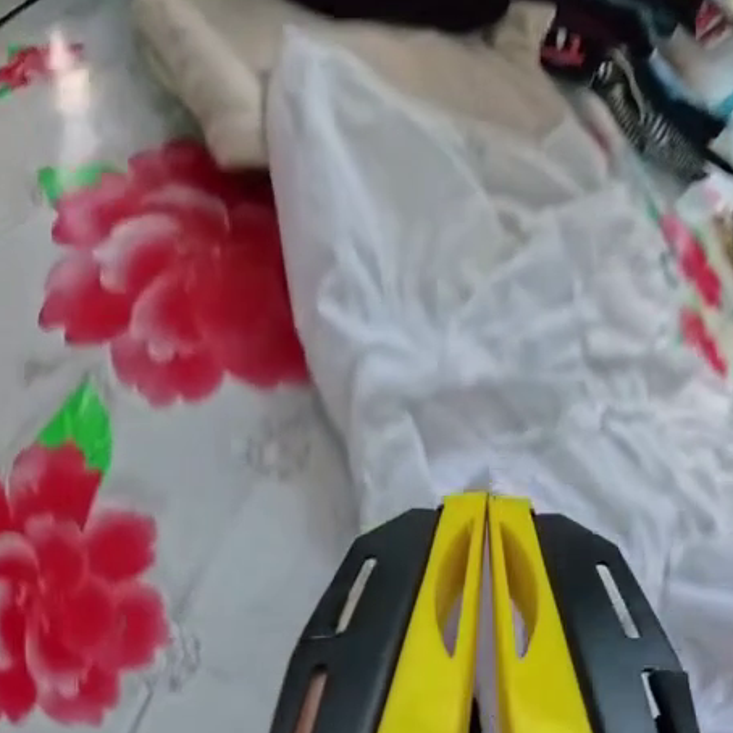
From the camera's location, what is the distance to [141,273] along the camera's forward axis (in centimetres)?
26.3

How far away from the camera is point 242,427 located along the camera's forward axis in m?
0.248

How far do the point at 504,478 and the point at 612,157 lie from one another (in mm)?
652

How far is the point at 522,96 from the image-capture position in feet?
1.650

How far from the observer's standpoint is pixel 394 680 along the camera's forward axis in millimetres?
63

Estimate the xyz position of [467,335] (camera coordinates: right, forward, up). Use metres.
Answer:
(0.068, 0.314, 0.023)

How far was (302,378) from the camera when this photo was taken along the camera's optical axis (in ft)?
0.900

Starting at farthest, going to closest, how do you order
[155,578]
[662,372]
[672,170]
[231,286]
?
[672,170] → [662,372] → [231,286] → [155,578]

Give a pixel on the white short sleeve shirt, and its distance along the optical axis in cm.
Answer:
(491, 304), 33.8 cm

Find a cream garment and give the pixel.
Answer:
(199, 57)

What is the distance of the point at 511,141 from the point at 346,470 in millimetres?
372

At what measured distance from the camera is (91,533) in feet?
0.639

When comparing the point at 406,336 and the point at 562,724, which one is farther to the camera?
the point at 406,336

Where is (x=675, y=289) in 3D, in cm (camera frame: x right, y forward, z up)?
(42.4, 55.5, 13.5)

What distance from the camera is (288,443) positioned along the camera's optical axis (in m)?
0.253

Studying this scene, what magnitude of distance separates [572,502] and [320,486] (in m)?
0.169

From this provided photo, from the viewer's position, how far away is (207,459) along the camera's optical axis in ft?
0.765

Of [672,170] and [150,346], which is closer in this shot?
[150,346]

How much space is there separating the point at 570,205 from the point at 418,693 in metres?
0.470
